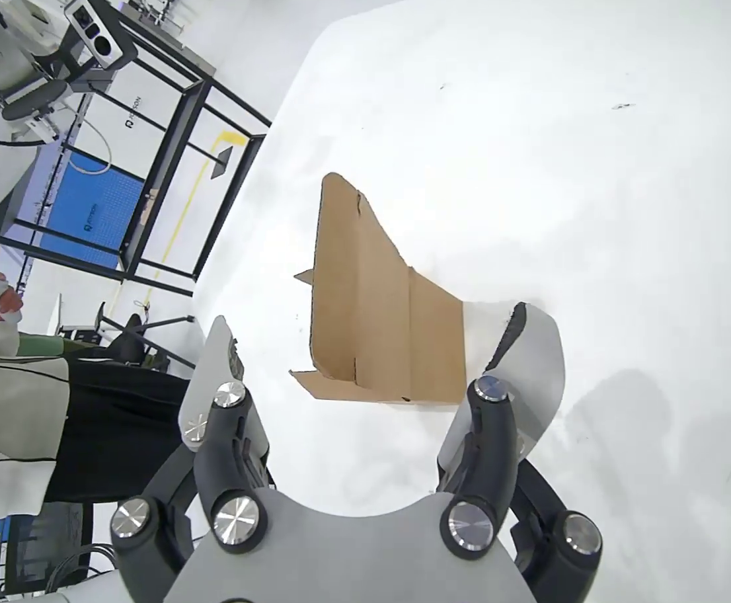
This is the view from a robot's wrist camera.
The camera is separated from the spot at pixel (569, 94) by 23.9 centimeters.
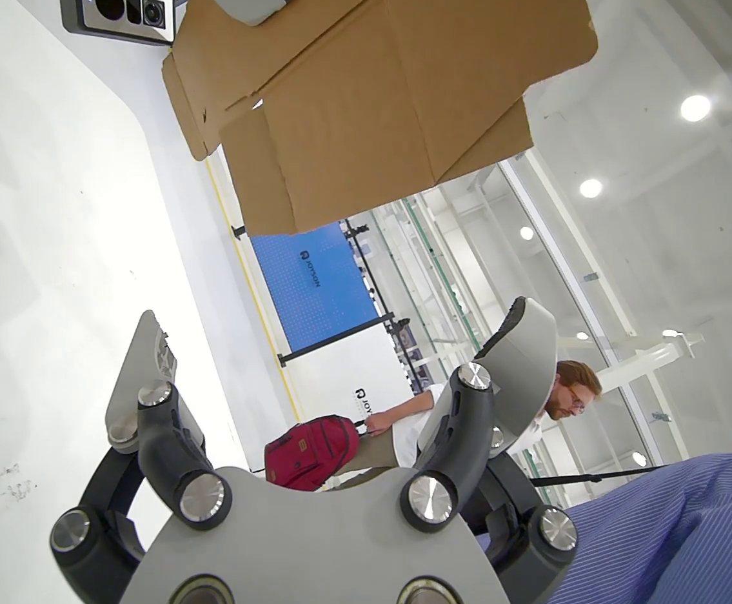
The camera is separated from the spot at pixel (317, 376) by 269.0 centimeters.
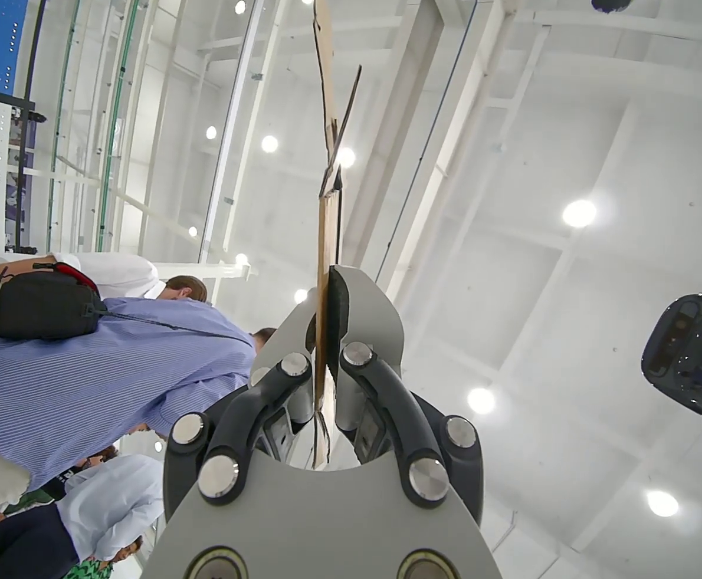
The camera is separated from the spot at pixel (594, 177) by 275.0 centimeters.
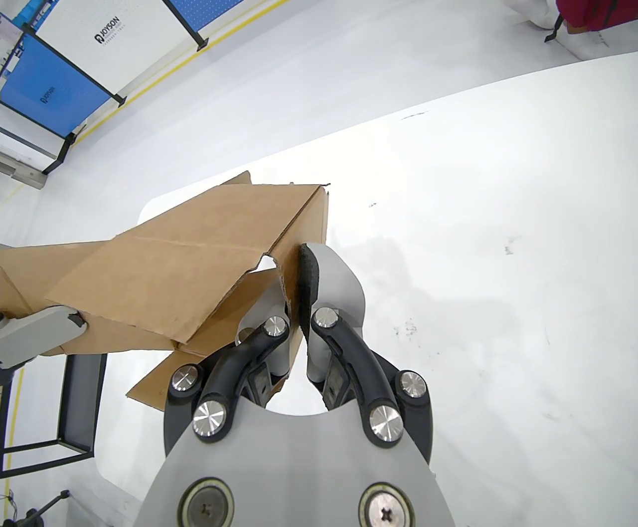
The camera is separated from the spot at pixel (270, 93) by 164.4 centimeters.
